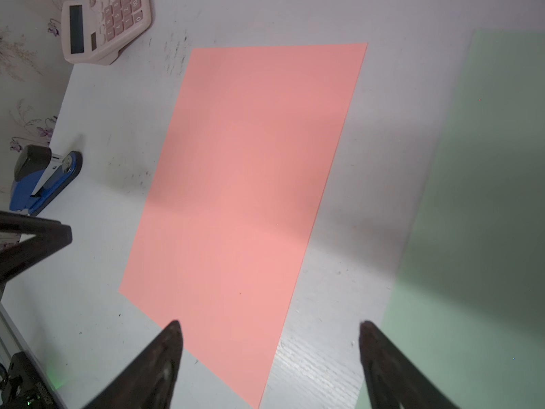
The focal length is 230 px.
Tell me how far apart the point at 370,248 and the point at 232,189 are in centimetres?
13.4

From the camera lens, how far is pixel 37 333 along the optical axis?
1.143ft

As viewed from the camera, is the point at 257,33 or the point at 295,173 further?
the point at 257,33

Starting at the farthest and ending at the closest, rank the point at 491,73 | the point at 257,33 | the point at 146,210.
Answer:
the point at 146,210, the point at 257,33, the point at 491,73

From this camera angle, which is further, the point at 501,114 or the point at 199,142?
the point at 199,142

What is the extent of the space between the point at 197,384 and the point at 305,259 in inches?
6.19

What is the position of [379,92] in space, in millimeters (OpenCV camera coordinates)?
(85, -83, 185)

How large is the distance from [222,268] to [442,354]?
17.6 centimetres

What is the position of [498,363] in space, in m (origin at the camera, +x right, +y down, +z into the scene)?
(0.132, 0.086, 0.138)

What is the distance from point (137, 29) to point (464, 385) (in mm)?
496

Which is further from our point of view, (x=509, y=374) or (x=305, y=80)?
(x=305, y=80)

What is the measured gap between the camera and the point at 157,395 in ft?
0.261

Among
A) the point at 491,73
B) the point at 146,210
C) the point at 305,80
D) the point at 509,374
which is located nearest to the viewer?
the point at 509,374

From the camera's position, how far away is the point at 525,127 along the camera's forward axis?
0.146m

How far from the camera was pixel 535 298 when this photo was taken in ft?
0.444

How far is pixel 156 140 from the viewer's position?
0.289m

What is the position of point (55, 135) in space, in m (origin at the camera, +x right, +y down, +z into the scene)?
(-0.402, -0.118, 0.411)

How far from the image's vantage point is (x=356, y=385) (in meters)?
0.166

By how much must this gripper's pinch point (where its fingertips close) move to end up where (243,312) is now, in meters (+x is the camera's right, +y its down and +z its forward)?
(-0.024, 0.042, 0.113)

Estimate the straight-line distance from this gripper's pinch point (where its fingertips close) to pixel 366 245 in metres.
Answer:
0.109

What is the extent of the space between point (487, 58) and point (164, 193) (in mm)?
307

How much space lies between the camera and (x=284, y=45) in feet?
0.748

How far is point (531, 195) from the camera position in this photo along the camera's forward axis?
141 millimetres

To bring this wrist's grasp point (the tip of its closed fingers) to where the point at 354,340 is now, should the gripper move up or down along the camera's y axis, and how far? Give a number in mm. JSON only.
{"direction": "down", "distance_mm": 42}

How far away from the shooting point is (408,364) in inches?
2.85

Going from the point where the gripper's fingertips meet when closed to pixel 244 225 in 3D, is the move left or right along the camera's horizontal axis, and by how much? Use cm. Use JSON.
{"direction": "left", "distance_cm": 2.5}

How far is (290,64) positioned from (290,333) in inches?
8.96
